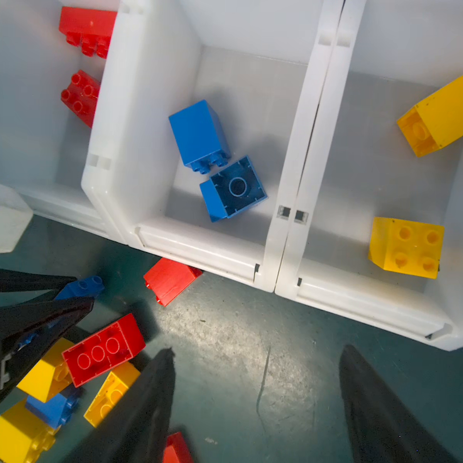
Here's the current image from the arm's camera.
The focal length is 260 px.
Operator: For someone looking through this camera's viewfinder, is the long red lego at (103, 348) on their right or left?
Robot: Left.
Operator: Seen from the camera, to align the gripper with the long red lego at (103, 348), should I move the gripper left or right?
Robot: Left.
